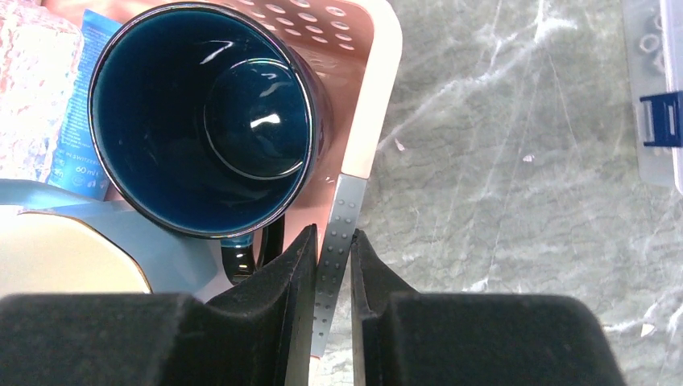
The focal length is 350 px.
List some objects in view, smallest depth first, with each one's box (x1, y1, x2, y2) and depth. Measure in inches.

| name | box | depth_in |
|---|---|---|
| light blue mug | [0, 179, 230, 301] | 5.3 |
| clear plastic container | [623, 0, 683, 193] | 6.7 |
| clear plastic packet | [0, 0, 84, 183] | 7.2 |
| blue tube | [47, 10, 121, 200] | 7.4 |
| dark blue mug | [89, 2, 332, 256] | 7.7 |

